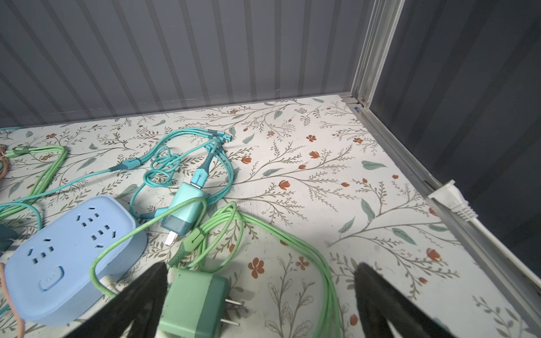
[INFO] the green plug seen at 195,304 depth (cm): 14.9
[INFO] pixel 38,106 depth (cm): 43.0
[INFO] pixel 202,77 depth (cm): 42.0
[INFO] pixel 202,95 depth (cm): 44.6
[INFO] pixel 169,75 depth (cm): 41.3
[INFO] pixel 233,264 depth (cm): 19.5
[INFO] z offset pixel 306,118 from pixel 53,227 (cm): 16.6
